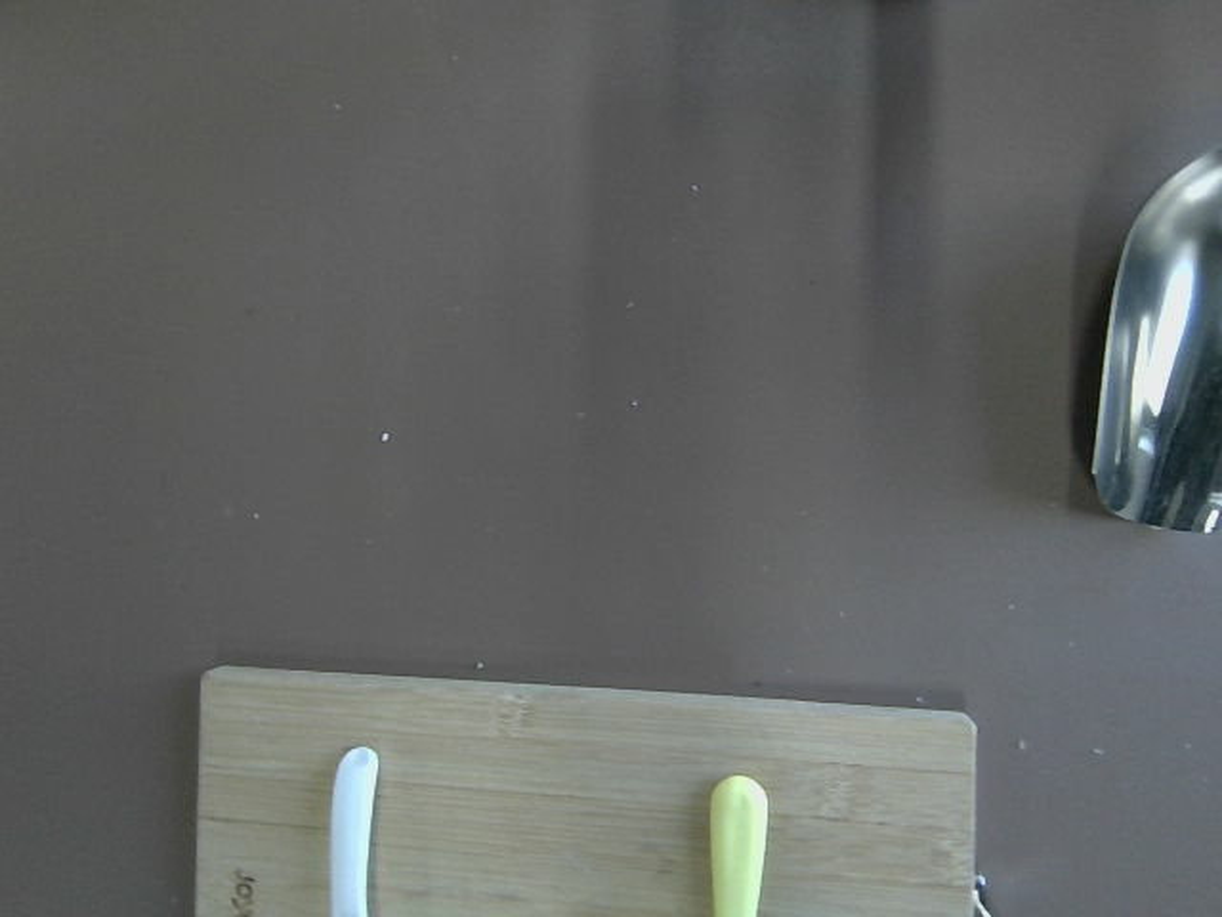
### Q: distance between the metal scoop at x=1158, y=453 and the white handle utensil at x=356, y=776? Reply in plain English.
Around 34.2 cm, point to point.

